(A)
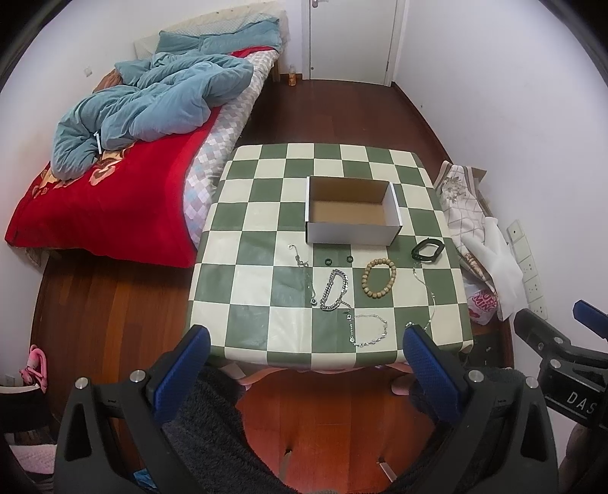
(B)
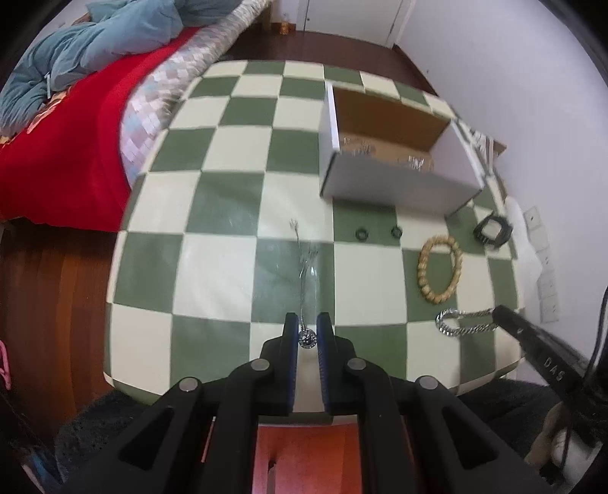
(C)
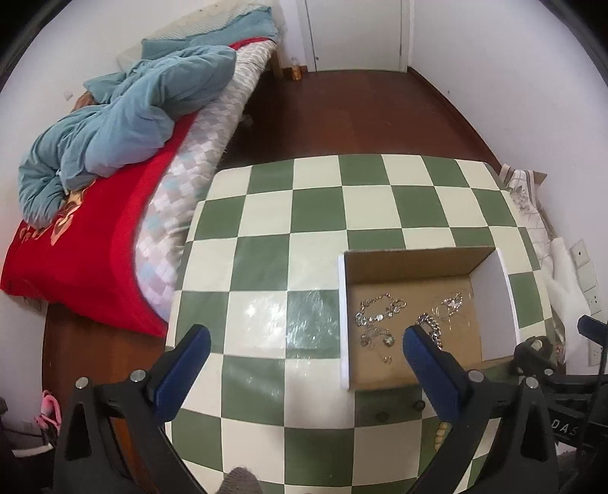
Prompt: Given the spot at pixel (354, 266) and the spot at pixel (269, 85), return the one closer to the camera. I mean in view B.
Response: The spot at pixel (354, 266).

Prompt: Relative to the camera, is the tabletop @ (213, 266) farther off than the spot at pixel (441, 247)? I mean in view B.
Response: No.

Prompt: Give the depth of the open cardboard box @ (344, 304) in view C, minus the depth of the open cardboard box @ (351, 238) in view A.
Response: -0.262 meters.

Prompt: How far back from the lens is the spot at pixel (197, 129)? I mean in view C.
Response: 0.485 meters.

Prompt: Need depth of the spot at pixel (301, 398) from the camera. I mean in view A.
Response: 0.715 meters.

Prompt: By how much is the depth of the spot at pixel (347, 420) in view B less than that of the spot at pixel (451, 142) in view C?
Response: 0.856 meters.

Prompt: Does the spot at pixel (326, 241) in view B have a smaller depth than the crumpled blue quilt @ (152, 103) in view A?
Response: Yes.

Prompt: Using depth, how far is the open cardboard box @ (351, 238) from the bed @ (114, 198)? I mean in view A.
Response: 0.687 meters.

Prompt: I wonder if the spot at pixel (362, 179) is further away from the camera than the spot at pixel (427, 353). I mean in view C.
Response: Yes.

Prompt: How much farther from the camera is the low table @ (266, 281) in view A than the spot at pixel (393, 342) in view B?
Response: 0.229 meters.

